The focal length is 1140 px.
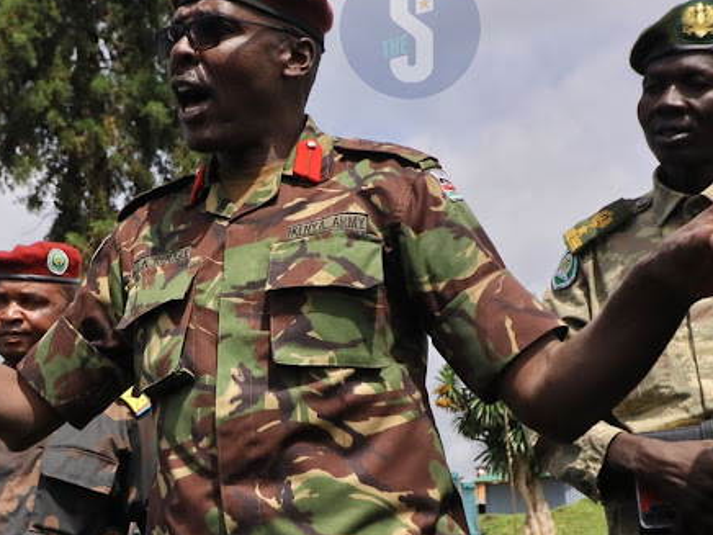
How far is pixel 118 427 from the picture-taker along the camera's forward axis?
4.28 m

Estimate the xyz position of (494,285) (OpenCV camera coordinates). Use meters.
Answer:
(0.26, 0.03, 2.18)

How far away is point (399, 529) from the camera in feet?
6.81

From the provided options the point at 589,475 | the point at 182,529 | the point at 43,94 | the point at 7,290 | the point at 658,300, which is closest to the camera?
the point at 658,300

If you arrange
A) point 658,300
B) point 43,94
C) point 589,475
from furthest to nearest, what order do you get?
1. point 43,94
2. point 589,475
3. point 658,300

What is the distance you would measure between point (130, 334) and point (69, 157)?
59.0 ft

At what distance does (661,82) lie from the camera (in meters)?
3.37

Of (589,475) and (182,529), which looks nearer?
(182,529)

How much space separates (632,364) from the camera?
191 cm

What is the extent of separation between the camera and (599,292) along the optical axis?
11.4 ft

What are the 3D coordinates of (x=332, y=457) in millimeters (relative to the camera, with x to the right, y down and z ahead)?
(-44, 345, 2097)

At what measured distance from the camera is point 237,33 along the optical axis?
2.45 meters

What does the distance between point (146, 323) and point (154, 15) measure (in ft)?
62.9

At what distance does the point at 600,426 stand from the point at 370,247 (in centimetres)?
123

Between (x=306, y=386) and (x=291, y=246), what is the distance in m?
0.31

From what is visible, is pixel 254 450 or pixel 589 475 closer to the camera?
pixel 254 450

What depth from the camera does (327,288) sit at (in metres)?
2.21

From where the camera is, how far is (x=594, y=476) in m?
3.10

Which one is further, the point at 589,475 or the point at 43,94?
the point at 43,94

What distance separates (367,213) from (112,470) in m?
2.23

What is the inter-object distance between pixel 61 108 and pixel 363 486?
18.5 meters

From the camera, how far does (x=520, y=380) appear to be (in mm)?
2093

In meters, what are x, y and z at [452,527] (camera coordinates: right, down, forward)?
(0.18, 0.48, 2.16)
